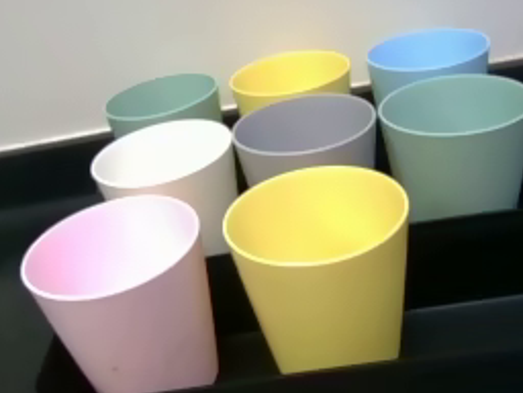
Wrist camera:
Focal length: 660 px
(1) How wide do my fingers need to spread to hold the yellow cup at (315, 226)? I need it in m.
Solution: 0.062 m.
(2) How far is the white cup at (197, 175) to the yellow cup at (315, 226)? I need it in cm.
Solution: 6.5 cm.
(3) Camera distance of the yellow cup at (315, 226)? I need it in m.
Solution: 0.300 m.
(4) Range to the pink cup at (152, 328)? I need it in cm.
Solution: 26.2 cm.
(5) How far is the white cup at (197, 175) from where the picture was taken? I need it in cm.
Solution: 32.2 cm.
